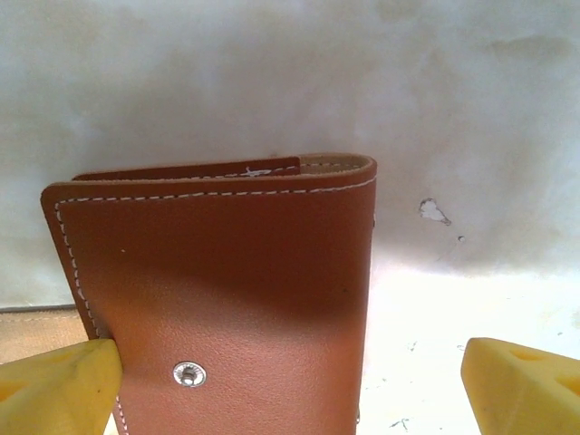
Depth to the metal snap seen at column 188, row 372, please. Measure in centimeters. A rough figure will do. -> 9
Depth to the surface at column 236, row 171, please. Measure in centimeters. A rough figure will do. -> 9
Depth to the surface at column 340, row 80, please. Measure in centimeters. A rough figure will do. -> 9
